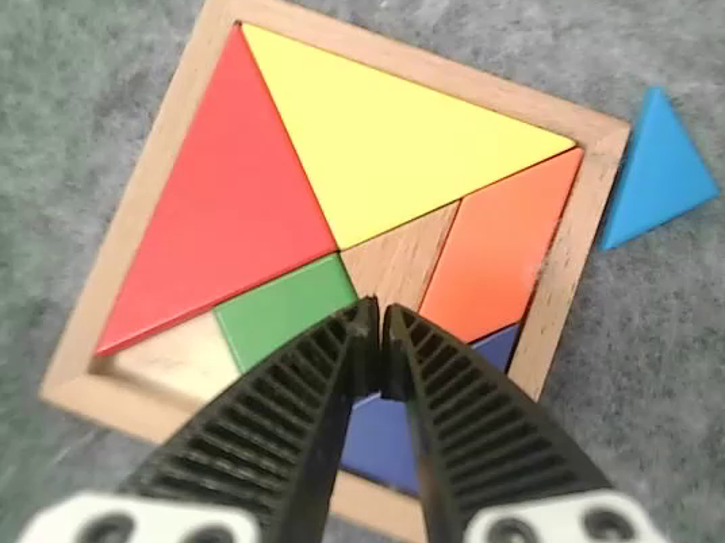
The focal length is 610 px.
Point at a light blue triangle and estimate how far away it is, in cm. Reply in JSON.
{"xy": [659, 172], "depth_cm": 16.4}
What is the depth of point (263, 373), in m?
0.101
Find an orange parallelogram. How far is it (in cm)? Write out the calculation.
Pixel: (498, 246)
Endpoints: (453, 220), (546, 254)
Span in the image = sqrt((546 - 453)^2 + (254 - 220)^2) = 99 px
Real span: about 2.6 cm
Depth = focal length * real span / span in the image = 610 * 2.6 / 99 = 16.0 cm
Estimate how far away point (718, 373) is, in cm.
16.7
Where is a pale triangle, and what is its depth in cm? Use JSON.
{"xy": [167, 362], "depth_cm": 16.5}
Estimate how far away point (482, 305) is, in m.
0.160
